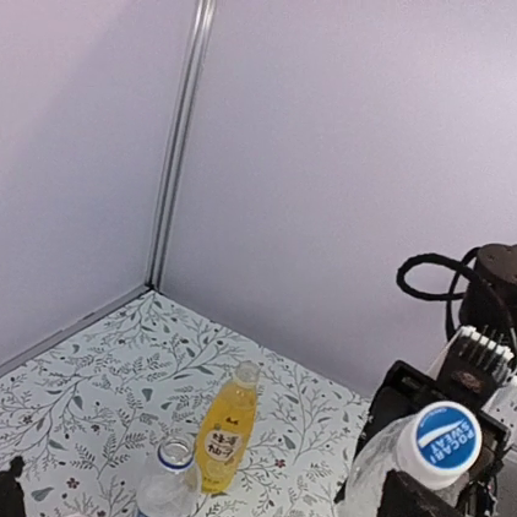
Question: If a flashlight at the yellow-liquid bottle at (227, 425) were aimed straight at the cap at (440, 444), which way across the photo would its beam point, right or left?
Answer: right

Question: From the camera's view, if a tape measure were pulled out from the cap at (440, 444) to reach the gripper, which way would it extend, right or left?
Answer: left

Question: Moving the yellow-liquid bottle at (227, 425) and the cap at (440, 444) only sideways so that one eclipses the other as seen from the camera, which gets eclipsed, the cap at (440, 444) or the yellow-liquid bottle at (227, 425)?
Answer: the yellow-liquid bottle

